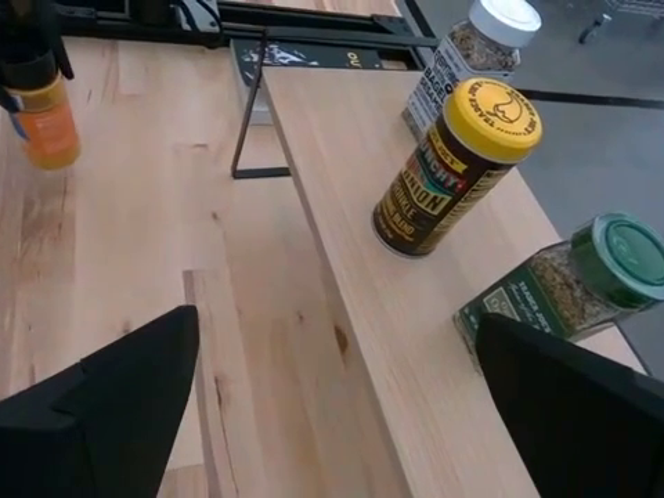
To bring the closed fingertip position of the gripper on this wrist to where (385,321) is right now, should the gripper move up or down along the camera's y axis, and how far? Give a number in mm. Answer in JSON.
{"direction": "down", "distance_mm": 24}

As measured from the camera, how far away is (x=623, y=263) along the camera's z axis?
19.8 cm

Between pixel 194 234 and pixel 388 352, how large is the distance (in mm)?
248

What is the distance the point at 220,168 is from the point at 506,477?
1.258 feet

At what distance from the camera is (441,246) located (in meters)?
0.318

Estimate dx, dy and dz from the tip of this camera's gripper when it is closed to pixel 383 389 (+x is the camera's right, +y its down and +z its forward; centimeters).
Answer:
(2.6, 5.8, 13.9)

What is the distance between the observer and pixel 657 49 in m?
2.929

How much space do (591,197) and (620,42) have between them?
4.988 ft

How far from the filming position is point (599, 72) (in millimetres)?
2540

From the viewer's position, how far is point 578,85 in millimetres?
2398

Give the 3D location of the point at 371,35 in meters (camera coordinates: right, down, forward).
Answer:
(0.056, -0.314, 0.664)

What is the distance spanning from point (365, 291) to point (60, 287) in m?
0.266

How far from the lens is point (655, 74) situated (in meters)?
2.744

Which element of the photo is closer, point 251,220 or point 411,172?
point 411,172

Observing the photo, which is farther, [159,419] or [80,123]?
[80,123]

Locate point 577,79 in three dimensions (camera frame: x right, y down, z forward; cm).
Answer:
(127.2, -88.2, 242.8)

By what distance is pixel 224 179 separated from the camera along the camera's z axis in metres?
0.476

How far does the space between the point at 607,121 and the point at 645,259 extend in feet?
8.215

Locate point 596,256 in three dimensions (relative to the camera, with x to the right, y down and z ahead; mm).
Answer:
(112, 3, 199)

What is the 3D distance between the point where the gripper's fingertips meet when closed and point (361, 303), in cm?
16.5

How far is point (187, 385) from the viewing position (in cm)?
9.6

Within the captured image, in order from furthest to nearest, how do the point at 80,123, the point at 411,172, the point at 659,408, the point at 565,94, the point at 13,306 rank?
the point at 565,94, the point at 80,123, the point at 13,306, the point at 411,172, the point at 659,408

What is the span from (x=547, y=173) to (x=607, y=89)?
0.964m

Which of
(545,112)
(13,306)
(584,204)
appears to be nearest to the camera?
(13,306)

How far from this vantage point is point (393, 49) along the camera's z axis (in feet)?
2.194

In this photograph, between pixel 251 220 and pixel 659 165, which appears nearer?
pixel 251 220

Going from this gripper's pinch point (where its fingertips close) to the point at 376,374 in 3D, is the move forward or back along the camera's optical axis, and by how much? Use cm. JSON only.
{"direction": "forward", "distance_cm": 14.3}
